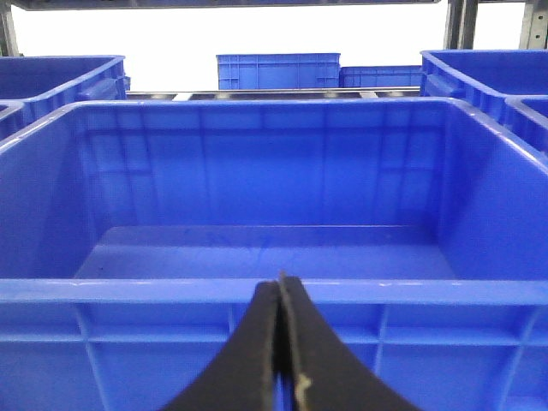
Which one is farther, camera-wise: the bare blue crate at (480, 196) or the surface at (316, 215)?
the surface at (316, 215)
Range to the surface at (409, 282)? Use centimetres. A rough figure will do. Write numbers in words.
nineteen centimetres
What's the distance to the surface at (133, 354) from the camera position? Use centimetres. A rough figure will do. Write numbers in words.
twenty-one centimetres
